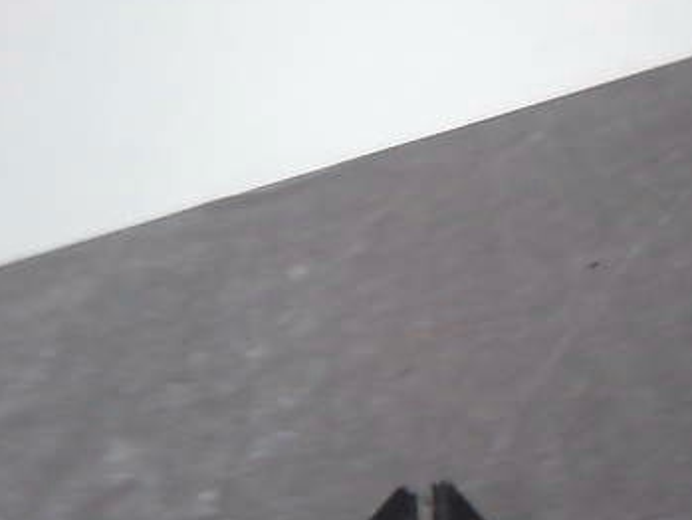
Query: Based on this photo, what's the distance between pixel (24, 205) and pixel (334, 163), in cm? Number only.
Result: 26.0
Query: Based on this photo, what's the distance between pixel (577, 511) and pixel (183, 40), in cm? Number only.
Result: 52.3
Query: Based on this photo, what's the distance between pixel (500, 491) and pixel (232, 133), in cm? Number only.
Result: 48.0
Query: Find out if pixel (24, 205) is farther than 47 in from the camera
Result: No
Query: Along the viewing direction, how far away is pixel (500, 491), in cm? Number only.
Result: 32.3
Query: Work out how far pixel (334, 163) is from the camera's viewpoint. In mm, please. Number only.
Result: 743
